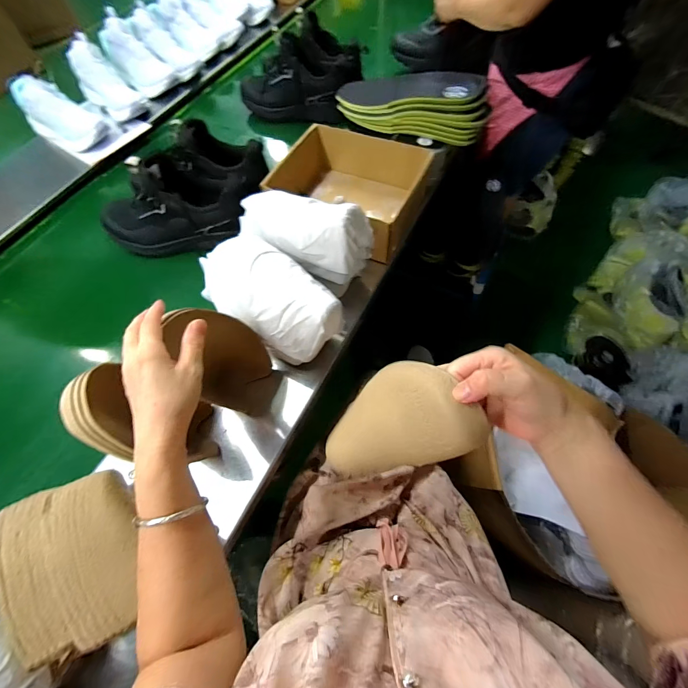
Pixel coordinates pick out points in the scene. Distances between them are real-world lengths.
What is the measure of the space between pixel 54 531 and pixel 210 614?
0.663ft

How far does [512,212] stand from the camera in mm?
1390

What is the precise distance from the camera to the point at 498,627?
24.0cm

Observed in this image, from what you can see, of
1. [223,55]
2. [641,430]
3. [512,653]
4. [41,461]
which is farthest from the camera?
[223,55]

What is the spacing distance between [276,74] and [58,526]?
3.222 feet

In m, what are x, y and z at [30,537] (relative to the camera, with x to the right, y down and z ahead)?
(-0.335, 0.207, 0.336)

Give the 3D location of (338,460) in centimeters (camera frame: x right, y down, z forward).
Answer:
(-0.6, 13.5, 36.6)

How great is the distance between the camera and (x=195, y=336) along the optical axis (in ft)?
1.067

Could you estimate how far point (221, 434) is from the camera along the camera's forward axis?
479 millimetres

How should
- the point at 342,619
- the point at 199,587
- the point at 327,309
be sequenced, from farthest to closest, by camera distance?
the point at 327,309
the point at 199,587
the point at 342,619

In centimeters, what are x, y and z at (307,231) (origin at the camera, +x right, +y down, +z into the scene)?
(-5.1, -16.0, 44.8)

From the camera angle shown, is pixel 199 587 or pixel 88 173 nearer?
pixel 199 587

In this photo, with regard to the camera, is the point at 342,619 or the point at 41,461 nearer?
the point at 342,619

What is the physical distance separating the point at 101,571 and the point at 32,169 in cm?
102.2

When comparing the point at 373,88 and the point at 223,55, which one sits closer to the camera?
the point at 373,88

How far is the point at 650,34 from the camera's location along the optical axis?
1392mm

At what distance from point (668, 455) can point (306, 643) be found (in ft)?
2.945

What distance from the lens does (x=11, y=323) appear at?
2.079ft

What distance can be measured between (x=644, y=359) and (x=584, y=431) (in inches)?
40.52

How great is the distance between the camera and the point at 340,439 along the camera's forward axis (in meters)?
0.375

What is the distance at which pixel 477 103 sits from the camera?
564 millimetres

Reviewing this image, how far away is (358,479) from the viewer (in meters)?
0.516

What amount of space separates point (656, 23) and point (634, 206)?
83.6cm
